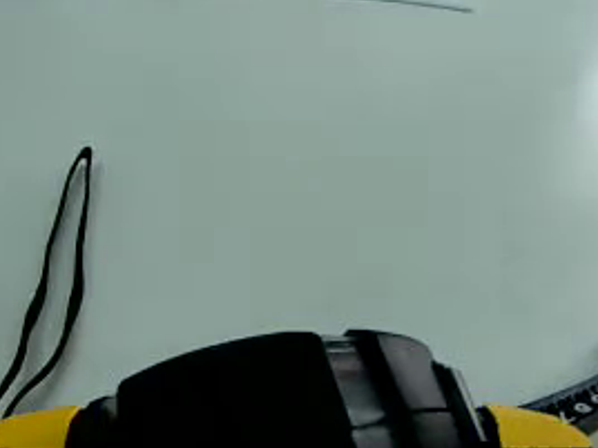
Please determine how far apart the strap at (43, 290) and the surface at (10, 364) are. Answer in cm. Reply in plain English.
The 3D distance between the strap at (43, 290) and the surface at (10, 364) comes to 3.1 cm.
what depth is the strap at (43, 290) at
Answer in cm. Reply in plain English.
The strap at (43, 290) has a depth from the camera of 15.4 cm.
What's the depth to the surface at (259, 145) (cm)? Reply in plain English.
In this image, the depth of the surface at (259, 145) is roughly 23.1 cm.
